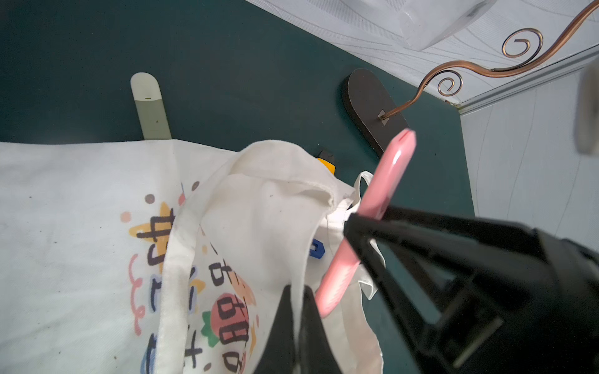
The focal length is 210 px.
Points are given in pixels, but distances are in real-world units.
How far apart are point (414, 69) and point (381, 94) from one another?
159 millimetres

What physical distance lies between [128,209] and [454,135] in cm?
77.0

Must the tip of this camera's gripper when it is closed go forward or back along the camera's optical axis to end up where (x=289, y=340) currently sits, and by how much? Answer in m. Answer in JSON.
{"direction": "back", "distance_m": 0.029}

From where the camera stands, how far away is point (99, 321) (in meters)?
0.197

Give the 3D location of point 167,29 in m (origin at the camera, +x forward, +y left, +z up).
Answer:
(0.274, 0.171, 0.188)

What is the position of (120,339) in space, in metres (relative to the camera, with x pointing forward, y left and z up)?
(0.201, 0.170, -0.143)

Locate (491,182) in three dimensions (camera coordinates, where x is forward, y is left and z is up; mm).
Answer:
(629, -587, -4)

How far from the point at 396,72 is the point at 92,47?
22.34 inches

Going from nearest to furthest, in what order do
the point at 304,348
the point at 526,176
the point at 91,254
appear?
the point at 304,348
the point at 91,254
the point at 526,176

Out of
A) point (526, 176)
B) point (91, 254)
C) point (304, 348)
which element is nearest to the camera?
point (304, 348)

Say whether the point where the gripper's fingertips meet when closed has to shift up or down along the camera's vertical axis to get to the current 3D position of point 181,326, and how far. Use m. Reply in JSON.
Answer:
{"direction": "down", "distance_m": 0.079}

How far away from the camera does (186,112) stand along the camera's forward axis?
0.270 m

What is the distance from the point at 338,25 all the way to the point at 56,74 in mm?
417

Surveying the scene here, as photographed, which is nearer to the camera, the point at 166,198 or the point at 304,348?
the point at 304,348

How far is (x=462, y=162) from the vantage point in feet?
2.027

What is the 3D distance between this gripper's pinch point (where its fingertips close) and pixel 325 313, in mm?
77

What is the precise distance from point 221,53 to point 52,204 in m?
0.253

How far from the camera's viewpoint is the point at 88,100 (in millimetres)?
224

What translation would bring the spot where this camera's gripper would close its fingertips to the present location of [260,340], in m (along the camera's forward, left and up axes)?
(0.113, 0.037, -0.099)

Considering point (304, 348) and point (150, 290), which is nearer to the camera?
point (304, 348)

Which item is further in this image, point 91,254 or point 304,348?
point 91,254

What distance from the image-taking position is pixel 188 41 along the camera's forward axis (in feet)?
0.935

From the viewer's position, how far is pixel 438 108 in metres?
0.596

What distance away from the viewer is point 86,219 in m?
0.205

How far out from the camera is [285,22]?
1.221 feet

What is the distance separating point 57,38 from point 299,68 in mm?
301

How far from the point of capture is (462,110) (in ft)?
2.260
